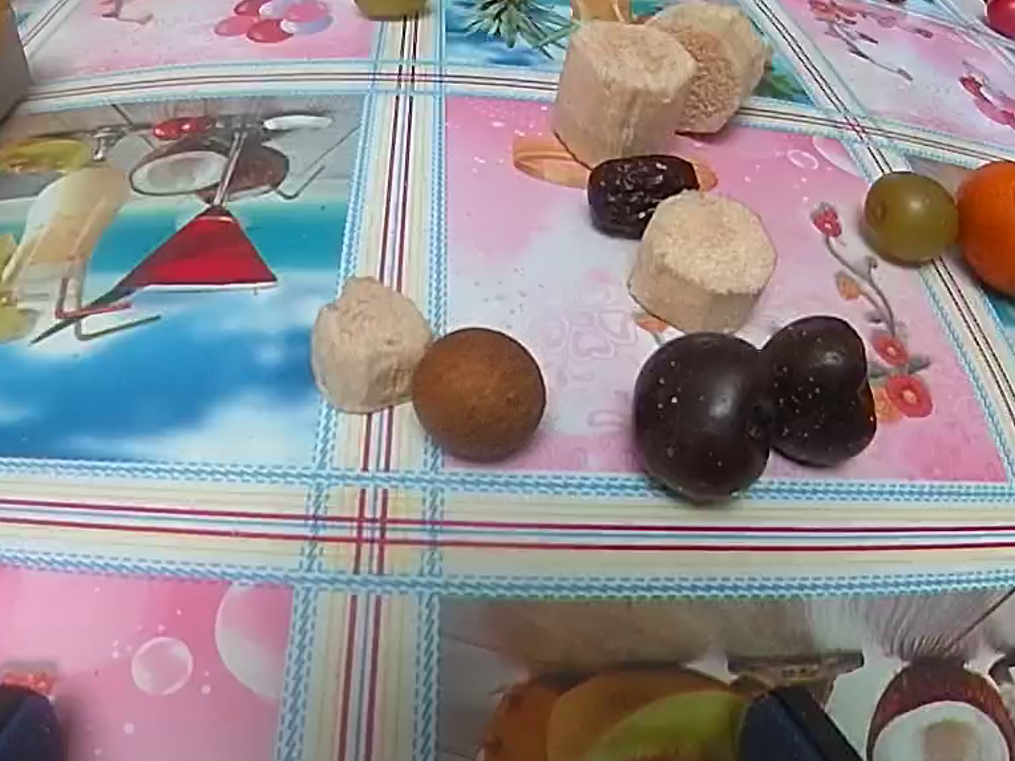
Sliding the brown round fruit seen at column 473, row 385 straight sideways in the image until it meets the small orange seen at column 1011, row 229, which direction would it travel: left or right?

right

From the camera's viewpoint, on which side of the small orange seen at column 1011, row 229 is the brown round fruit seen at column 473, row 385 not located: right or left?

right

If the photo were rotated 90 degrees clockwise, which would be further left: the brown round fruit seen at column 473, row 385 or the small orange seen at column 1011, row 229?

the brown round fruit

